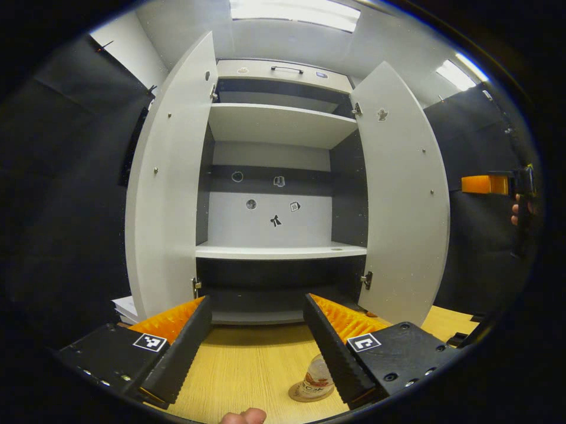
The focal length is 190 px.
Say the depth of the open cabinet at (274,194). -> 70.7 cm
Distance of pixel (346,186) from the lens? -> 63.8 cm
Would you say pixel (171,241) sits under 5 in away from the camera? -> nope
